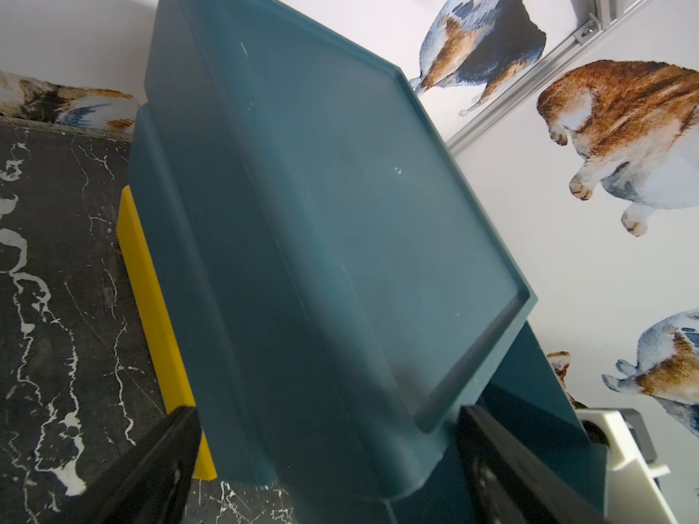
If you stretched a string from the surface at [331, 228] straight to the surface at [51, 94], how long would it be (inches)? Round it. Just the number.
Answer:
14
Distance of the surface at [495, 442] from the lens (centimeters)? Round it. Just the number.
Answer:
8
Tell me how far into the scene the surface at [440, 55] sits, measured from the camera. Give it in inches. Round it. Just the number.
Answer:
18
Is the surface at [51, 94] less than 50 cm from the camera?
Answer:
yes
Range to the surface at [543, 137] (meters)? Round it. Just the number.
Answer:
0.64
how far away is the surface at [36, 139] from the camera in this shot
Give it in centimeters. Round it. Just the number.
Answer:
24
